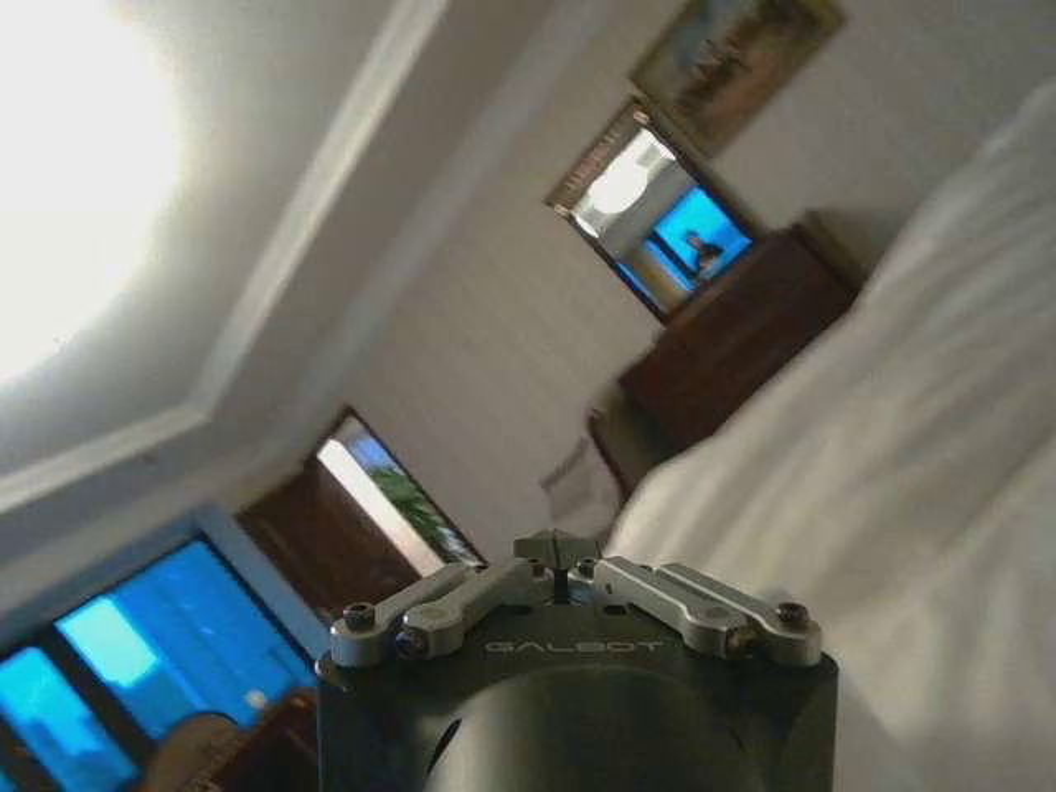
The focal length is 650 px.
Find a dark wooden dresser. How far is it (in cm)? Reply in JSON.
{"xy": [749, 320], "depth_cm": 291.1}
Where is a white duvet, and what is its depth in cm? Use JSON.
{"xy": [878, 487], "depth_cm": 44.5}
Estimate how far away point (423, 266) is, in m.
4.19
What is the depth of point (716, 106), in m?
3.09
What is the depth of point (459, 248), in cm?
401.2
